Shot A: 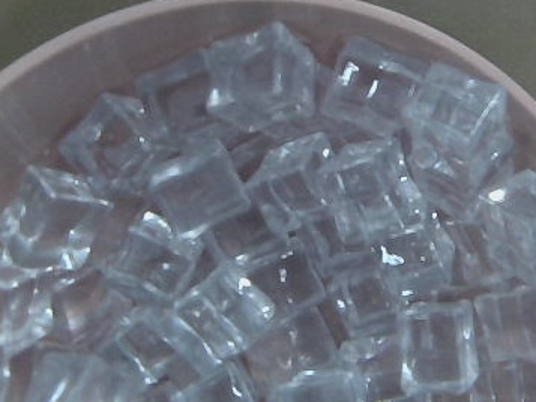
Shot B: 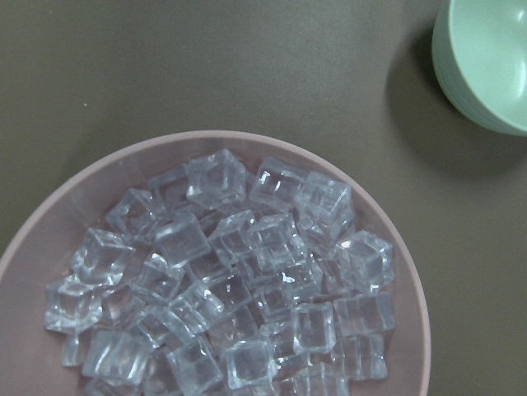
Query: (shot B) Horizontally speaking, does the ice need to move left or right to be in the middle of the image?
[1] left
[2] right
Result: 1
